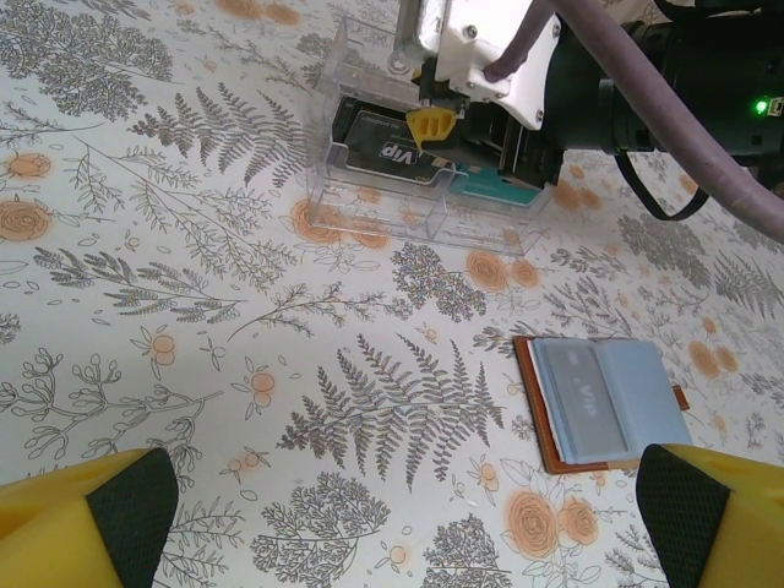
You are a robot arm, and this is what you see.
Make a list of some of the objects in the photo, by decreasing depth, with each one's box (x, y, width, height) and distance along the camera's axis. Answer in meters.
1. grey card: [545, 339, 83, 124], 0.362 m
2. clear plastic box: [307, 17, 243, 238], 0.358 m
3. brown leather card holder: [513, 337, 177, 138], 0.328 m

